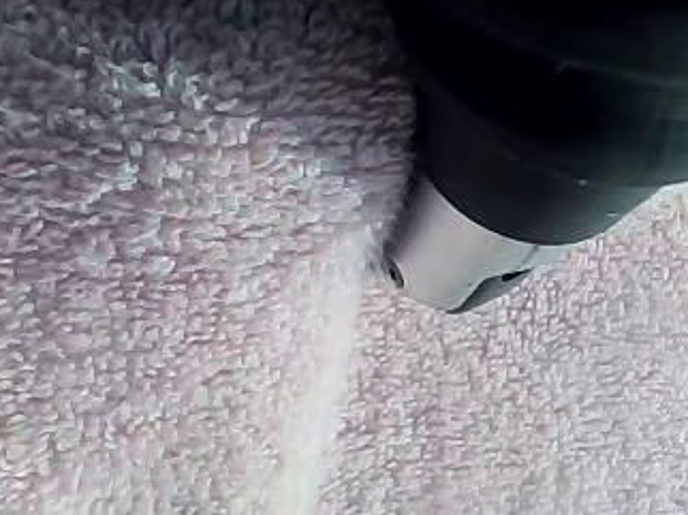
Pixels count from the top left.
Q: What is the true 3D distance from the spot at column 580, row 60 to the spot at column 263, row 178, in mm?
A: 33 mm
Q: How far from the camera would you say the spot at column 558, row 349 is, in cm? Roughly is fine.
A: 12 cm
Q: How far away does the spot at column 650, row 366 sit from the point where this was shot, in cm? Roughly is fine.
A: 12 cm
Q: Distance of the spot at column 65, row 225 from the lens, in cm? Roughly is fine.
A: 6 cm
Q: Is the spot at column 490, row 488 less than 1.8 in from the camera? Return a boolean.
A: false
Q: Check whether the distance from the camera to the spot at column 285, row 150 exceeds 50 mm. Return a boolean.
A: true
